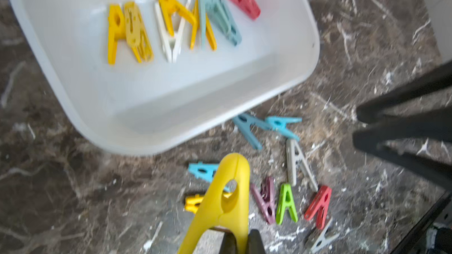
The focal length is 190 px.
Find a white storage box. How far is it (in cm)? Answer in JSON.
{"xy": [147, 96], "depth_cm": 20.3}
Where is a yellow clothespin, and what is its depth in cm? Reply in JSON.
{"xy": [221, 208], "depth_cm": 7.9}
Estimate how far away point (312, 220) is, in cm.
27.4
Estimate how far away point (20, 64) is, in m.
0.17
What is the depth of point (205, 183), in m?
0.22
